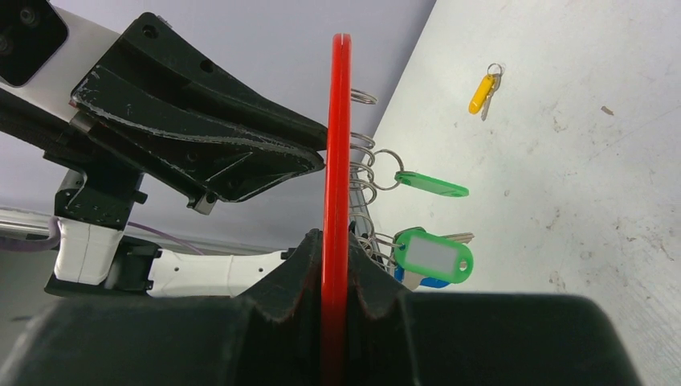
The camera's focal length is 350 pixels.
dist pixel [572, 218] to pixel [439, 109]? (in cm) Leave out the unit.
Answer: 26.1
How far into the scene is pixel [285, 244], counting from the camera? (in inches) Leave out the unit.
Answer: 35.5
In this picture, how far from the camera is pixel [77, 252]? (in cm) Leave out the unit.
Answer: 39.6
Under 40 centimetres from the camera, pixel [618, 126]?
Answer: Yes
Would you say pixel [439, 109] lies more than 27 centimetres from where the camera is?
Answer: Yes
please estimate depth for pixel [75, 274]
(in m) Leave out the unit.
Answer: 0.430
